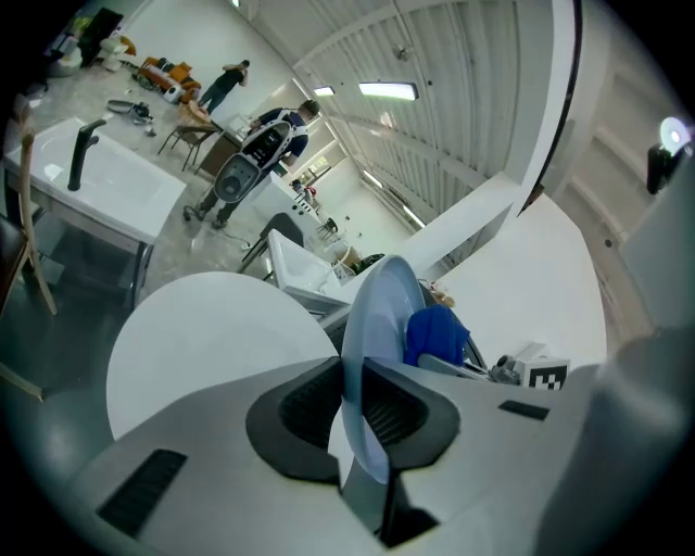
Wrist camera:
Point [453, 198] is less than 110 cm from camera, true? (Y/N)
N.
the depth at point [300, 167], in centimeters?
462 cm.
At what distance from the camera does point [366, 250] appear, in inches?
177 in.
